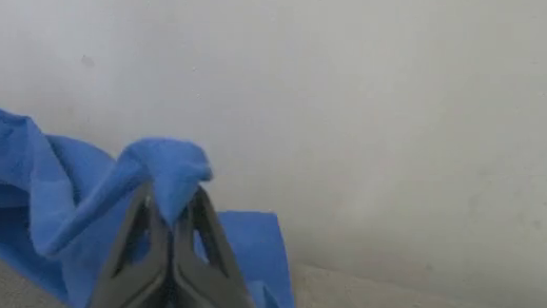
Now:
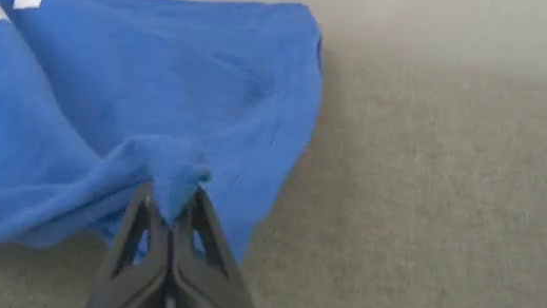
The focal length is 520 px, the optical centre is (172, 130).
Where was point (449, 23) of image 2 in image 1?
[424, 237]
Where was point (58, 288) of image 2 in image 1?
out of view
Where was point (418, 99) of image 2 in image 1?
out of view
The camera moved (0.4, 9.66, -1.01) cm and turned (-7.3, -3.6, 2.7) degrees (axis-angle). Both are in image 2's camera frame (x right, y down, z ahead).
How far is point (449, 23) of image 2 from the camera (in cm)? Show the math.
In image 1: (424, 237)
Lens distortion: small
With the camera's turn undone = (424, 237) rotated by (7.3, 3.6, -2.7) degrees = (464, 159)
Shift in y = 159 − 23 = 136 px
Pixels from centre = 159 − 130 = 29 px
Depth = (focal length × move down − pixels from centre × move ahead) / shift = (520 × 9.66 − 29 × (-1.01)) / 136 = (5023.2 − (-29.29)) / 136 = 5052.49 / 136 = 37.2 cm
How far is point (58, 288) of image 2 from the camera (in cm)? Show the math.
In image 1: out of view, so can't triangulate
Depth ≈ 18.8 cm
